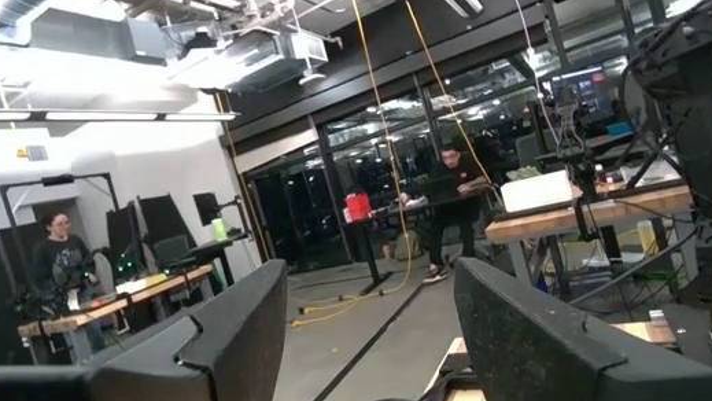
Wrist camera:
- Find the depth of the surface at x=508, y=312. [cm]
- 8.2 cm.
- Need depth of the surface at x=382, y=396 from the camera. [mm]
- 2442 mm.
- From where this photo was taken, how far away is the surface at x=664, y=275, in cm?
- 239.0 cm.
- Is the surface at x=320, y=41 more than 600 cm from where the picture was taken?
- No.
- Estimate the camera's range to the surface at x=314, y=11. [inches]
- 178.3 in.
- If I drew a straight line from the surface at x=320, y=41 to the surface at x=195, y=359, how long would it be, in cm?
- 520.6 cm.
